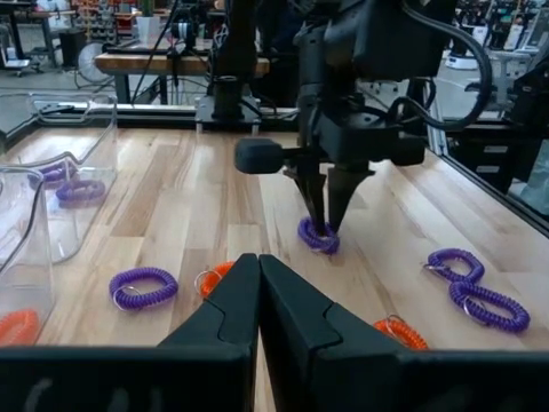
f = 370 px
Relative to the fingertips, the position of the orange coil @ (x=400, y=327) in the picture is lower.
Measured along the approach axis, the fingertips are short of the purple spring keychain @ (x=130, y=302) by 0.154 metres.
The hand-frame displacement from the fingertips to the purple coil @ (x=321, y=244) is 0.082 metres to the right, 0.104 metres down and 0.243 metres forward.
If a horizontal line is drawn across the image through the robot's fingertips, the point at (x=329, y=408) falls below it.
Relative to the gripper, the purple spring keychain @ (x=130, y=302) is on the left.
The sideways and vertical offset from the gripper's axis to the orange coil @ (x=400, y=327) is 0.116 metres to the right and 0.119 metres down.
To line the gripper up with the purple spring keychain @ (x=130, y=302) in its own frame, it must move 0.114 metres down.
